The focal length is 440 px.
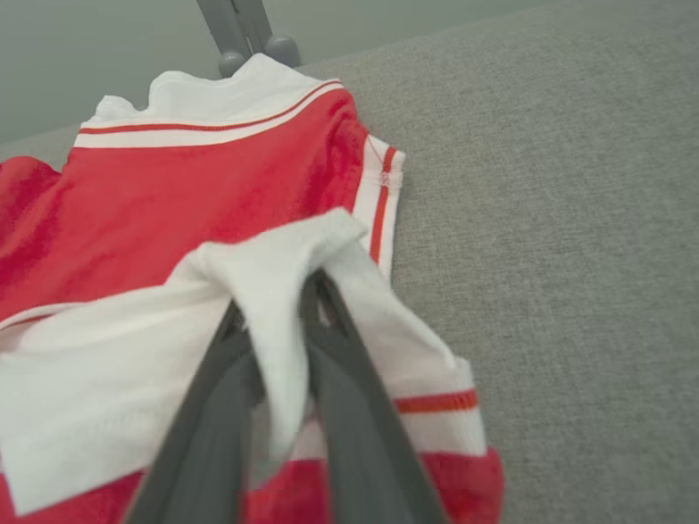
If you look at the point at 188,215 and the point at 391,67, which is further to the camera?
the point at 391,67

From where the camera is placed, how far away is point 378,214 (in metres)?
0.176

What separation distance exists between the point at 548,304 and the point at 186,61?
558 millimetres

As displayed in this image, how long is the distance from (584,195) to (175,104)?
0.672ft

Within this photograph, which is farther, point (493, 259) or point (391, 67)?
point (391, 67)

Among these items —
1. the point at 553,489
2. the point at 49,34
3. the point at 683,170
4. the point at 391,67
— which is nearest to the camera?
the point at 553,489

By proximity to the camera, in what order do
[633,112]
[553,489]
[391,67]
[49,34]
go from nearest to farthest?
1. [553,489]
2. [633,112]
3. [391,67]
4. [49,34]

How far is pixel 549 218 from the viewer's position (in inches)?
6.73

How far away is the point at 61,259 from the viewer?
185 millimetres

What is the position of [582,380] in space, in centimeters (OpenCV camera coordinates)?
(6.4, 3.3, 13.8)

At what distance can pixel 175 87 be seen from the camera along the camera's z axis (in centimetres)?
24.6

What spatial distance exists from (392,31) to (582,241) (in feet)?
1.581

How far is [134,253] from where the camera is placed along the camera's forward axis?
7.08 inches

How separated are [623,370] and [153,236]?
173 mm

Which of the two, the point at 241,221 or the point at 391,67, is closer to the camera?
the point at 241,221

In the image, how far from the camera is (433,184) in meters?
0.188

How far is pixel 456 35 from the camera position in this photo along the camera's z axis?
0.853 feet

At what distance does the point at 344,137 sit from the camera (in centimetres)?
19.6

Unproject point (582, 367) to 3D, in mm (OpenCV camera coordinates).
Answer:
(65, 30, 140)

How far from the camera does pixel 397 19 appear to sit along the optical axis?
1.782ft

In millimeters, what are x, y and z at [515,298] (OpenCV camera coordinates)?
(52, 12, 155)

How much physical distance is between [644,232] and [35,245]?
0.246 m

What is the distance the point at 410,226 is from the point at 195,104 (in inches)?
5.82
